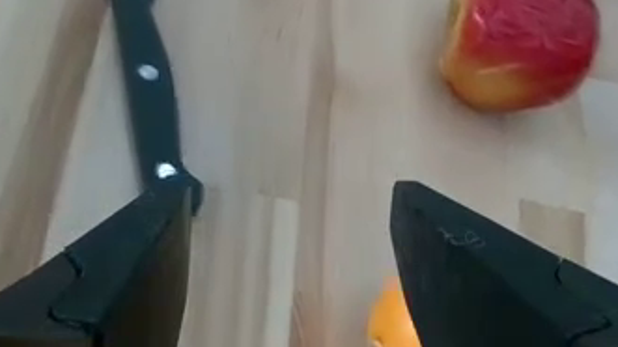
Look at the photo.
from the fingertips, is the slim dark knife at (137, 32) under 27 centimetres away
yes
